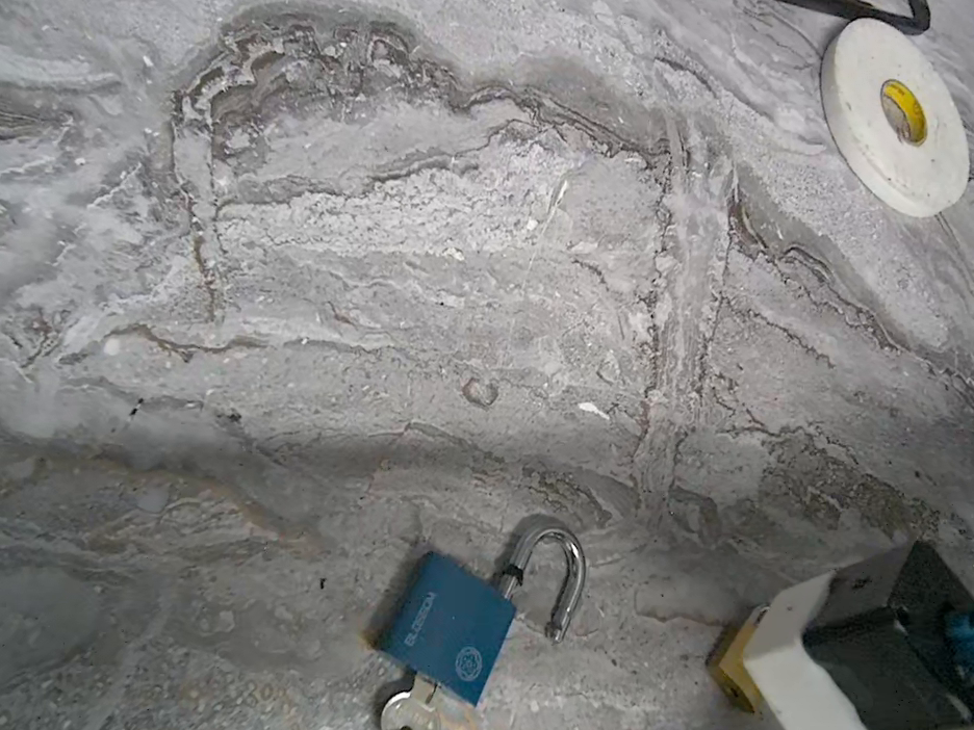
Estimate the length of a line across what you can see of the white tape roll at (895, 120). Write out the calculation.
Actual size ≈ 11.8 cm
Edges: (846, 26), (939, 211)
Apparent size = √((939 - 846)² + (211 - 26)²) = 207 px
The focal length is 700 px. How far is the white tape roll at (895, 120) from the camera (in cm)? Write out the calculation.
Distance from the camera = focal length · actual size / apparent size = 700 · 11.8 / 207 = 39.9 cm
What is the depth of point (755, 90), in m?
0.382
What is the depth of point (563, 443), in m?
0.278
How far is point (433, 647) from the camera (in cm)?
22.2
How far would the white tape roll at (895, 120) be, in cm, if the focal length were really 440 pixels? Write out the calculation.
Distance from the camera = focal length · actual size / apparent size = 440 · 11.8 / 207 = 25.1 cm
